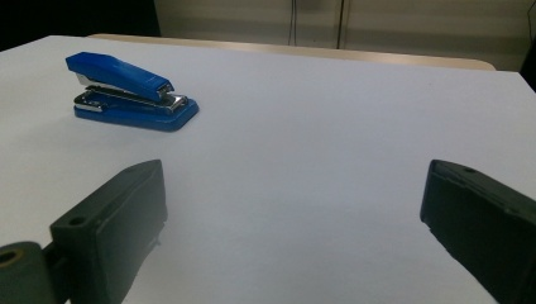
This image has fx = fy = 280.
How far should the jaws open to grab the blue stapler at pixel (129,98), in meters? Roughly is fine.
0.06 meters.
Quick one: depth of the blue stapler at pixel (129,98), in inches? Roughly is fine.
11 inches.
